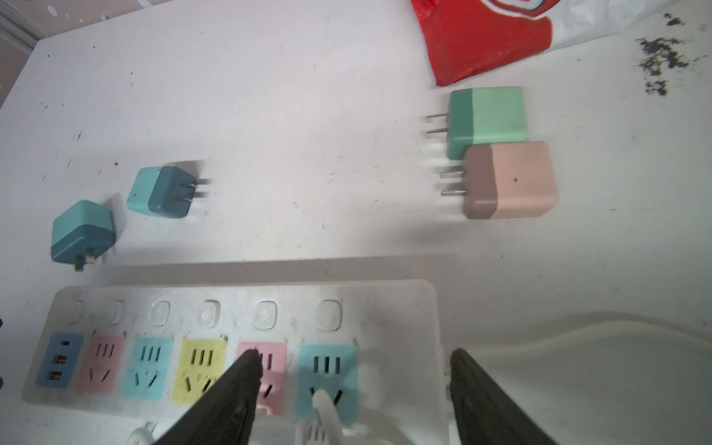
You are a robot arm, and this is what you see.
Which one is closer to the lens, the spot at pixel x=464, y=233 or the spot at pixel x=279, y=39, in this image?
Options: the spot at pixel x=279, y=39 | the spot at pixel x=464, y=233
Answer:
the spot at pixel x=464, y=233
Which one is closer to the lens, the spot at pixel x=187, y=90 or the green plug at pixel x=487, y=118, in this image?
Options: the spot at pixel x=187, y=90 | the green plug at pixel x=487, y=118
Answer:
the green plug at pixel x=487, y=118
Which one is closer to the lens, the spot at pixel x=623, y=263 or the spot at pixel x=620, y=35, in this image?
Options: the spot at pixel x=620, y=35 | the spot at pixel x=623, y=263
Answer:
the spot at pixel x=623, y=263
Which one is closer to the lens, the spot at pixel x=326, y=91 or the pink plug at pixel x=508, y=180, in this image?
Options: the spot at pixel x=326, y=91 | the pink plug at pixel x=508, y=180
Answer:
the pink plug at pixel x=508, y=180
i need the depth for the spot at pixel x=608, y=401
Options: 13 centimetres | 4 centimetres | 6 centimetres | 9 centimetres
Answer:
13 centimetres
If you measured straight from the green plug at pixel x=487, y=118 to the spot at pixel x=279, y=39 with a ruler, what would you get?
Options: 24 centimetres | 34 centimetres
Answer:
24 centimetres
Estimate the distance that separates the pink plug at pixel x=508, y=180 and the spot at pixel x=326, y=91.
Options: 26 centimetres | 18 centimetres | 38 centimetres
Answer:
18 centimetres
